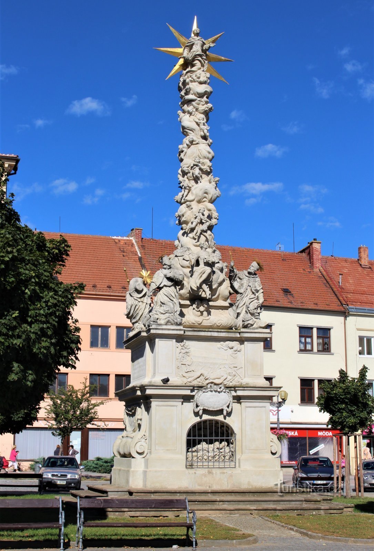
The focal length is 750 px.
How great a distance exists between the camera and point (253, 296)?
17203 mm

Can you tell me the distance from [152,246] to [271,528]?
33.6m

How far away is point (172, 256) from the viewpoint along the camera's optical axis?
56.6ft

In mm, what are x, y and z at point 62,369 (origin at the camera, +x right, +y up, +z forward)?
(-6850, -5175, 41094)

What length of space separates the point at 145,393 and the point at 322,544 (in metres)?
5.32

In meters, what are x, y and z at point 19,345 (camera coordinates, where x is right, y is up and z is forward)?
(-3.24, -1.35, 14.51)

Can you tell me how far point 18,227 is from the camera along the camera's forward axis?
17719mm

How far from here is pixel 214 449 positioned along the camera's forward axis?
16.1 metres

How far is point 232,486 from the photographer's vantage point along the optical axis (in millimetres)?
15766

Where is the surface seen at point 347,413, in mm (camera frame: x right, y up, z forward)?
(5208, -4466, 24219)

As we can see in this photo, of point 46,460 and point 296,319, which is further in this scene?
point 296,319

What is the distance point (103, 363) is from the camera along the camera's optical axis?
4222 cm

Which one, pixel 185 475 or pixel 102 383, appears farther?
pixel 102 383

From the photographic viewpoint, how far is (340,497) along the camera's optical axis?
2114 centimetres

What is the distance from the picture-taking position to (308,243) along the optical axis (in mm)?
47844

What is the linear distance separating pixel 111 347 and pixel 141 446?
2684 cm

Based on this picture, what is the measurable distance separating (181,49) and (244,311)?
7.15 meters

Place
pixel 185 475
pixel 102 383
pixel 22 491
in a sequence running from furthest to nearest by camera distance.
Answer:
1. pixel 102 383
2. pixel 22 491
3. pixel 185 475

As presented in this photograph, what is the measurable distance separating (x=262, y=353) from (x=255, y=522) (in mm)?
4070

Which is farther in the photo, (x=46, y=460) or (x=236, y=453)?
(x=46, y=460)

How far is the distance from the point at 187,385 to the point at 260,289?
299 cm

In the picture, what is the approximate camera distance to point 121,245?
151 feet

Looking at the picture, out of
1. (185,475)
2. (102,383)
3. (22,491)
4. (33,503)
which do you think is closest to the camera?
(33,503)
